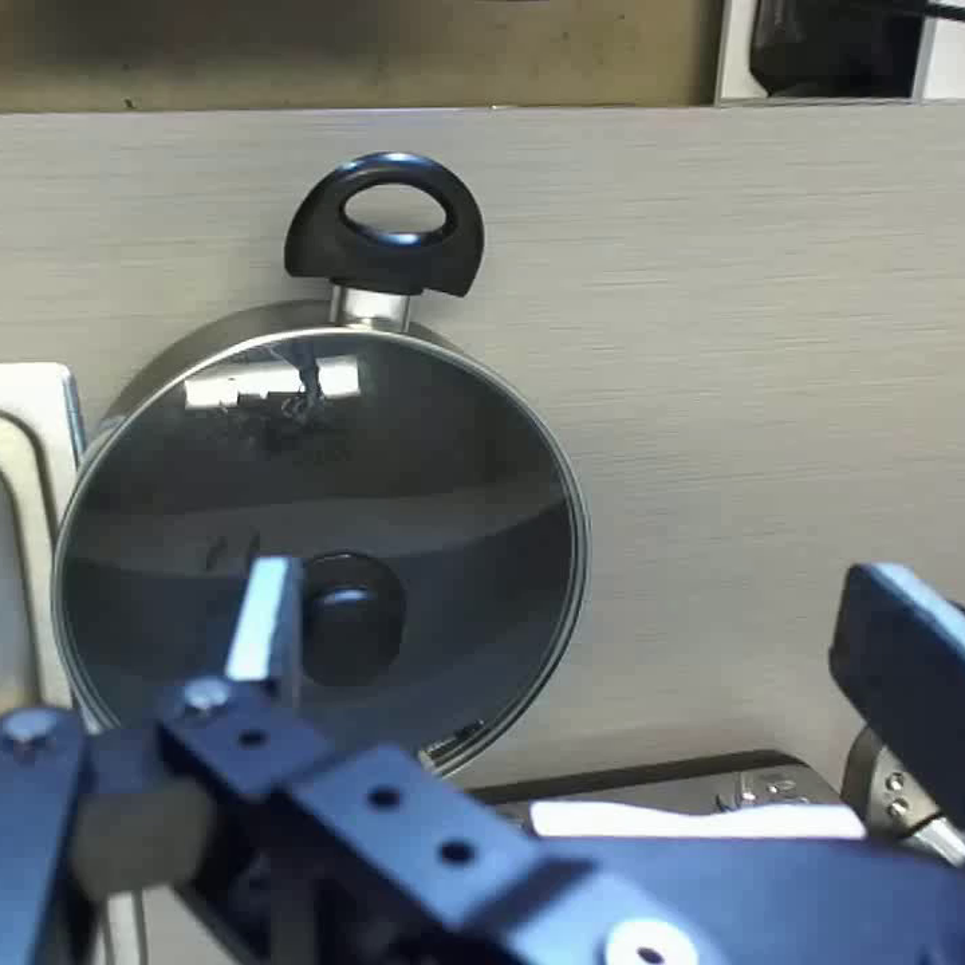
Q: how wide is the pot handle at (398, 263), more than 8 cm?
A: nope
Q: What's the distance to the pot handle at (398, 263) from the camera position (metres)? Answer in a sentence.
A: The pot handle at (398, 263) sits 0.412 m from the camera.
